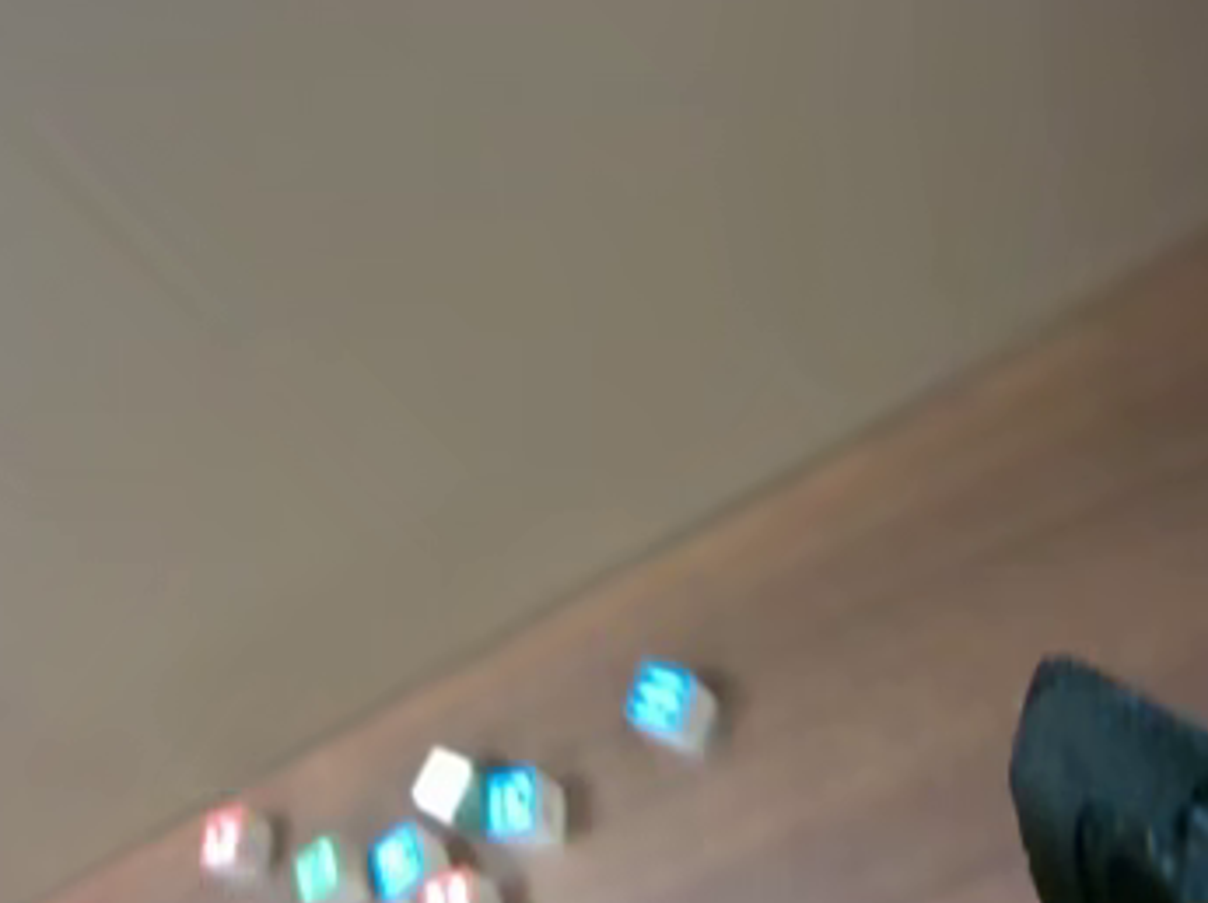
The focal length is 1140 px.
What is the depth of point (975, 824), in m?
0.479
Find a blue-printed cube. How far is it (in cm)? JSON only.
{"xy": [670, 701], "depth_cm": 56.9}
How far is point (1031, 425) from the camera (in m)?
0.582
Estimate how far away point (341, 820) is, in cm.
68.2
